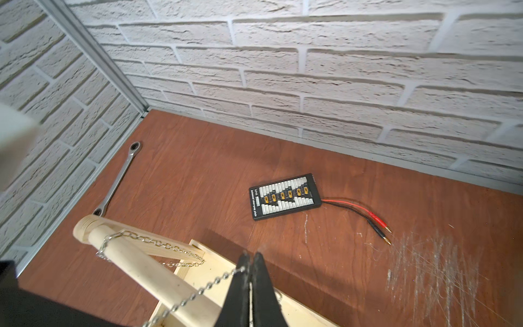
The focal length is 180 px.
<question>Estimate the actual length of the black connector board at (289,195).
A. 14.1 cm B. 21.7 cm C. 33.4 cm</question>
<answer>A</answer>
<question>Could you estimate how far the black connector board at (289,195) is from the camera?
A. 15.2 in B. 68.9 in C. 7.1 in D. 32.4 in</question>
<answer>A</answer>
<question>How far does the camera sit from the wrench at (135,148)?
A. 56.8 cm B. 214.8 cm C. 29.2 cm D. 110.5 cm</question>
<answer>A</answer>
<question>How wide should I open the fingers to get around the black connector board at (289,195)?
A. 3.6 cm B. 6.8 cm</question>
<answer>B</answer>
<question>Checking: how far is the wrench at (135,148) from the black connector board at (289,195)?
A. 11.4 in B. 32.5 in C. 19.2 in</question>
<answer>C</answer>
